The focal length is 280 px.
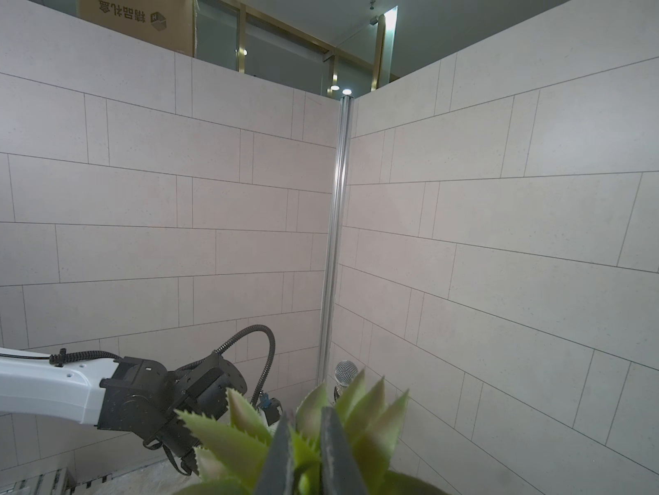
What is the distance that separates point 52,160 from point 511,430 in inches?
40.17

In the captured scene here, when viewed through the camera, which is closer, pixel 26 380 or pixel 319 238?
pixel 26 380

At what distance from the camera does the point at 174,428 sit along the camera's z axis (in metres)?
0.352

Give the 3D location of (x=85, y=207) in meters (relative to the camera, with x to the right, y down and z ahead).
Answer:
(-0.532, -0.082, 0.566)

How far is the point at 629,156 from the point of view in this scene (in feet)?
1.356

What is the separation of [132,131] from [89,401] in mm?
536

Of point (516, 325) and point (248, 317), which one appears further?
point (248, 317)

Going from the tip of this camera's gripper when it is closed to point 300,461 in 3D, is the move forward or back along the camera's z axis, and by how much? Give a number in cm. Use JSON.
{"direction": "back", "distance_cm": 1.7}

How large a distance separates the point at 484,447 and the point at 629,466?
206mm

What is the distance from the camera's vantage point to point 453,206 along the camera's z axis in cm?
61.1

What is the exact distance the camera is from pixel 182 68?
2.106 feet

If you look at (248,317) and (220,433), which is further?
(248,317)

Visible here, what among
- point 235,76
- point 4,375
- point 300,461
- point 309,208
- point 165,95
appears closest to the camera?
point 300,461

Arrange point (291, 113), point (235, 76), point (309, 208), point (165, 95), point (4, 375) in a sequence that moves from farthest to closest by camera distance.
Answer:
point (309, 208) > point (291, 113) > point (235, 76) > point (165, 95) > point (4, 375)

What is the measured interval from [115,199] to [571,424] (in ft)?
3.129

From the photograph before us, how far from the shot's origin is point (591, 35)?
44.5 cm

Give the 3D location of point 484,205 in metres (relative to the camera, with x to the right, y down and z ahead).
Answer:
(0.293, -0.072, 0.562)

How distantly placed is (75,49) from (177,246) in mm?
414

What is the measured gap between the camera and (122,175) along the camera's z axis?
59.8cm

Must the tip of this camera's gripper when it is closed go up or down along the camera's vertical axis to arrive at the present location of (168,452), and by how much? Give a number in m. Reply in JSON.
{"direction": "down", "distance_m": 0.217}

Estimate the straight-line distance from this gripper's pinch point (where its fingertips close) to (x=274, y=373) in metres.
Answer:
0.900

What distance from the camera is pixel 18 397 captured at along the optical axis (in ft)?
0.882

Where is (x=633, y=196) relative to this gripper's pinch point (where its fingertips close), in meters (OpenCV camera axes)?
(0.411, -0.118, 0.319)

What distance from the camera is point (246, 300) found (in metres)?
0.810

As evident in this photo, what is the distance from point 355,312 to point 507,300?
433 millimetres

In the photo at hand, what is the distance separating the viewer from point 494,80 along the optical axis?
0.547 meters

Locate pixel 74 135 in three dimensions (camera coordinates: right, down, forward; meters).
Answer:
(-0.529, -0.215, 0.543)
